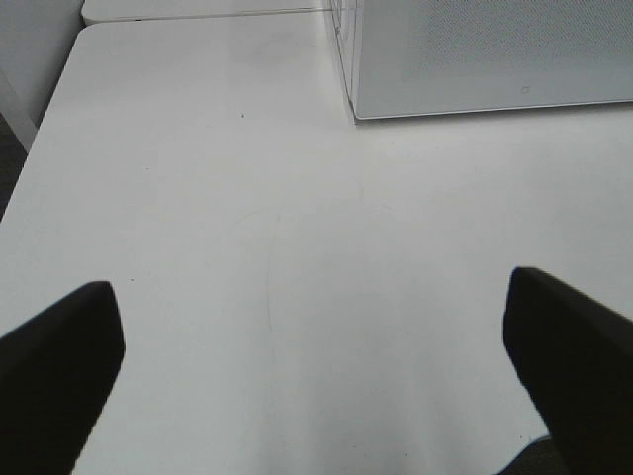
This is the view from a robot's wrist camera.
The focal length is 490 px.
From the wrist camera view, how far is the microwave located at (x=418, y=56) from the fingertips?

About 41 cm straight-line.

